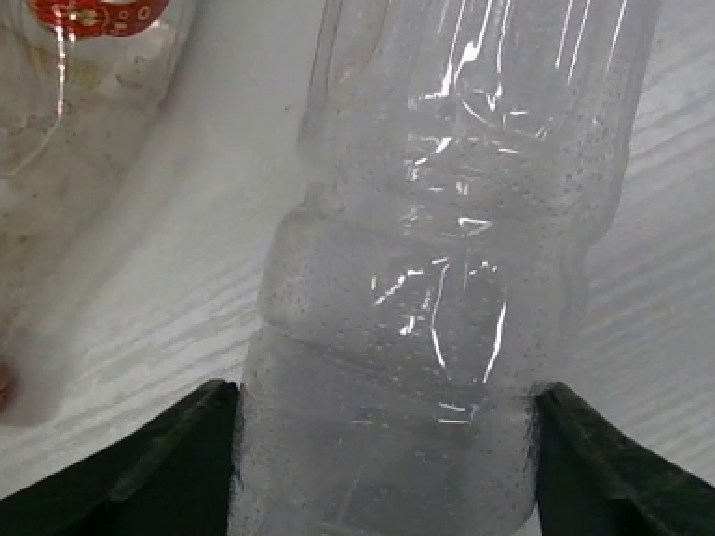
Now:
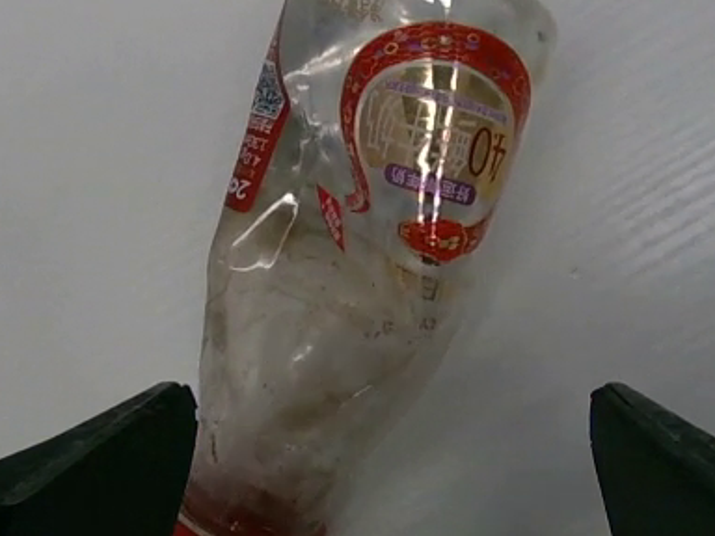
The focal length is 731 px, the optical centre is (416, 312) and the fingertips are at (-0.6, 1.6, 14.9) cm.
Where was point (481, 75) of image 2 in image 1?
out of view
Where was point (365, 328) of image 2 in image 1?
[11, 126]
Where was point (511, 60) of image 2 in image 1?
out of view
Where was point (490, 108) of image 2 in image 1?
out of view
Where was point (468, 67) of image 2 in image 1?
out of view
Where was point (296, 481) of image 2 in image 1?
out of view
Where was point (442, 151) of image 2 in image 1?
out of view
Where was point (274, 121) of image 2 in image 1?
out of view
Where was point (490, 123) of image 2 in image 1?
out of view
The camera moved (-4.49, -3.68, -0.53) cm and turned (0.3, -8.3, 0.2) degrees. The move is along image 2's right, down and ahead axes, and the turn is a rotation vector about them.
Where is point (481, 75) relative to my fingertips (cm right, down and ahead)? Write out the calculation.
Match in image 1: out of view, so can't triangulate
Depth by eye ≈ 13.1 cm
Right of the camera = (x − centre x) × depth / focal length = (481 − 416) × 13.1 / 731 = 1.2 cm
Down from the camera = (y − centre y) × depth / focal length = (75 − 312) × 13.1 / 731 = -4.2 cm
From the fingertips = (right, down, depth) − fingertips = (1.2, -4.2, 13.1) − (-0.6, 1.6, 14.9) = (1.8, -5.8, -1.8) cm
Between the fingers? no
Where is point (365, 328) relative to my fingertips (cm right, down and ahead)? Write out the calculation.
Match in image 1: (11, 126)
Lens distortion: small
Corrected for the turn = (11, 126) rotated by (-0.3, 8.3, -0.2) degrees = (140, 143)
Parallax in x = 140 − 365 = -225 px
Pixels from centre = 140 − 416 = -276 px
Depth = (focal length × move right − pixels from centre × move ahead) / parallax = (731 × (-4.49) − (-276) × (-0.53)) / (-225) = (-3282.19 − 146.28) / (-225) = -3428.47 / (-225) = 15.2 cm
Right of the camera = (x − centre x) × depth / focal length = (365 − 416) × 15.2 / 731 = -1.1 cm
Down from the camera = (y − centre y) × depth / focal length = (328 − 312) × 15.2 / 731 = 0.3 cm
From the fingertips = (right, down, depth) − fingertips = (-1.1, 0.3, 15.2) − (-0.6, 1.6, 14.9) = (-0.5, -1.3, 0.3) cm
Between the fingers? maybe
